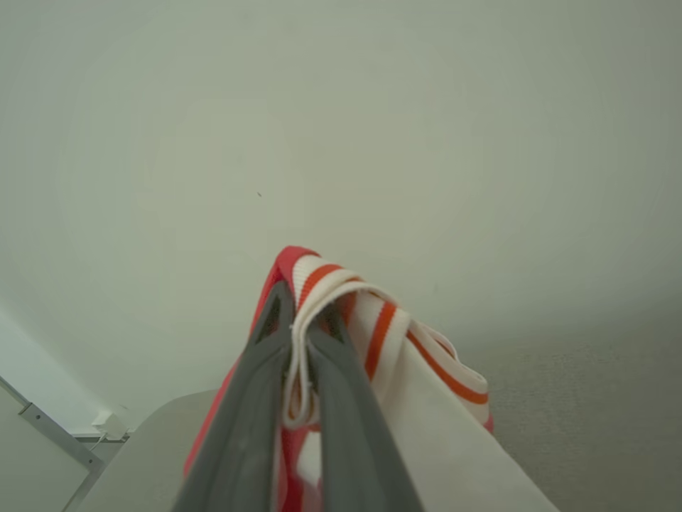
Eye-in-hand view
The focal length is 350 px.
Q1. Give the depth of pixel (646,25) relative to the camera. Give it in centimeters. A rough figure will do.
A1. The camera is separated from pixel (646,25) by 36 centimeters.

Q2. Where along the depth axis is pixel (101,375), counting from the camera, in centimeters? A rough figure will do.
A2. The range from the camera to pixel (101,375) is 88 centimeters.

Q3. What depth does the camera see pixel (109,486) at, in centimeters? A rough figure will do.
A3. From where the picture was taken, pixel (109,486) is about 52 centimeters away.

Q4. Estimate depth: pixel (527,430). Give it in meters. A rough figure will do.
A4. The depth of pixel (527,430) is 0.28 meters.

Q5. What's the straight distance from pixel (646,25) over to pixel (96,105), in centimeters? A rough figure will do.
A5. Straight-line distance, pixel (646,25) to pixel (96,105): 71 centimeters.

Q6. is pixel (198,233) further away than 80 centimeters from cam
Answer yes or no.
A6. No.

